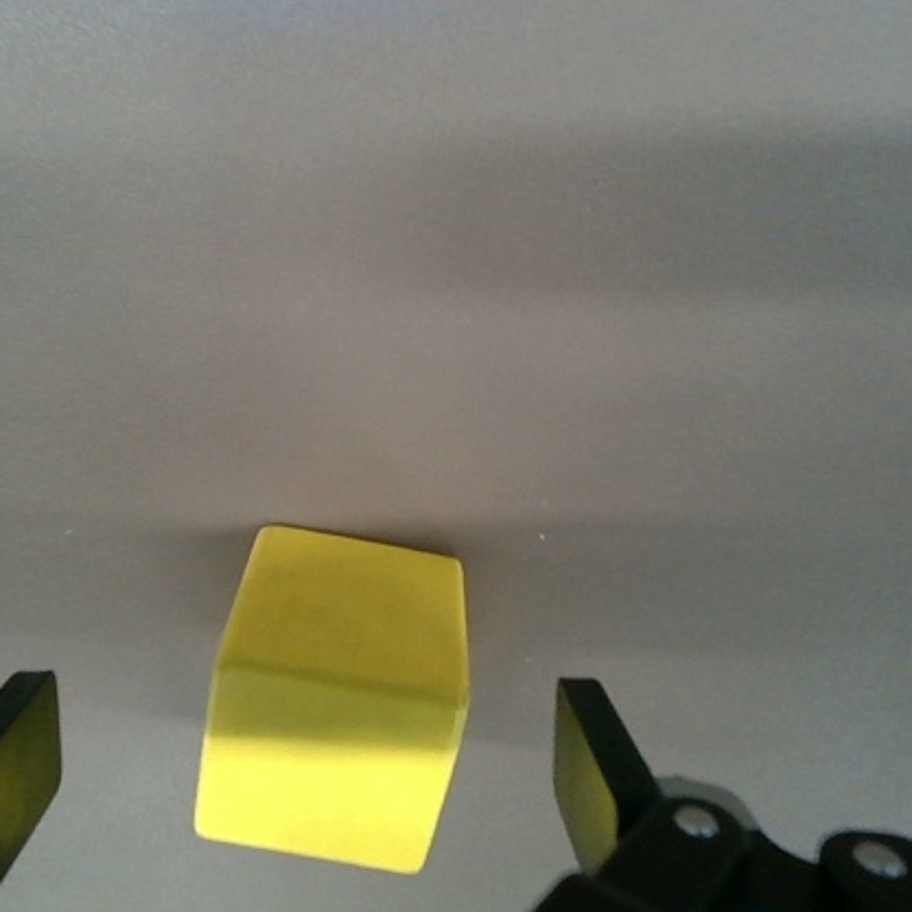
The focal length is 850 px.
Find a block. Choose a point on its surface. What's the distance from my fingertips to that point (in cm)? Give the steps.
Where the fingertips would meet: pixel (315, 698), depth ≈ 16.4 cm
Block: pixel (340, 698), depth ≈ 16.0 cm
Ahead = object depth - fingertip depth = 16.0 - 16.4 = -0.4 cm
Right of the fingertips ≈ 0.5 cm
Down from the fingertips ≈ -0.1 cm
Distance = √(ahead² + right² + down²) = √((-0.4)² + 0.5² + (-0.1)²) = 0.6 cm
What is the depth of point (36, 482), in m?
0.205
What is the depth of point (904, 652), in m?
0.204
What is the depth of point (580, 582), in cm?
20.4
